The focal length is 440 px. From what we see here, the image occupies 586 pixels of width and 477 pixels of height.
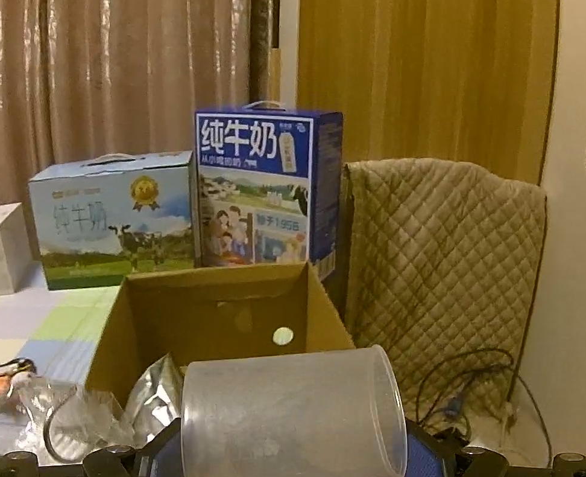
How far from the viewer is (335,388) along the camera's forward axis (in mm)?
124

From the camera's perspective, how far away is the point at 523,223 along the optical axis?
790 mm

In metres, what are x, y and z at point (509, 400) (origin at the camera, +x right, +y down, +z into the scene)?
(0.483, 0.341, 0.872)

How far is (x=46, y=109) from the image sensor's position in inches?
56.52

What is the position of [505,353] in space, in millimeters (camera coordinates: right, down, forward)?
(446, 225, 849)

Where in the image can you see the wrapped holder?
(67, 416)

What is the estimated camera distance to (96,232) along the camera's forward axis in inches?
26.99

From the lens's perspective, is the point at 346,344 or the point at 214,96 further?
the point at 214,96

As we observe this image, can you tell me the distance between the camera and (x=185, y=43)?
143.6 cm

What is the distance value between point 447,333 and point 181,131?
3.765 ft

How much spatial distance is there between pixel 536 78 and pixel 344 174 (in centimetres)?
43.6

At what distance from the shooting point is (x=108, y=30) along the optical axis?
4.547ft

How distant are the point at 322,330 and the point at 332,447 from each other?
0.342 meters

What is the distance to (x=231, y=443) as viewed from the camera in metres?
0.112

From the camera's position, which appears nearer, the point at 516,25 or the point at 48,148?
the point at 516,25

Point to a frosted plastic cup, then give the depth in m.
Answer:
(289, 416), 0.118 m

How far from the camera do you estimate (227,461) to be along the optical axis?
0.109m

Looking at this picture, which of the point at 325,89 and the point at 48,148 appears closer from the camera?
the point at 325,89

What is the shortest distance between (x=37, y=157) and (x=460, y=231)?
146.2cm
